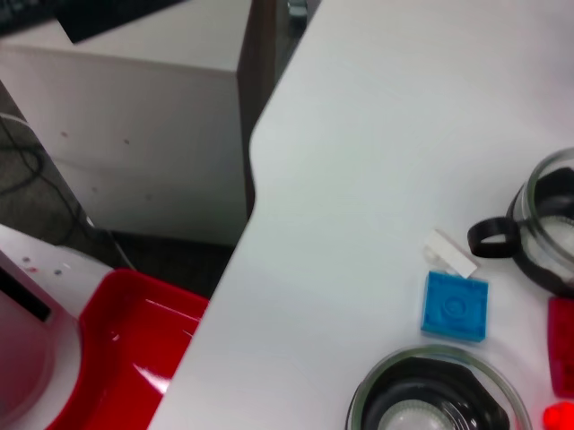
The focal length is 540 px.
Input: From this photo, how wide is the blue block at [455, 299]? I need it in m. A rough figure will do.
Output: 0.03 metres.
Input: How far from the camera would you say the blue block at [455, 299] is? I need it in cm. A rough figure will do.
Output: 30 centimetres.
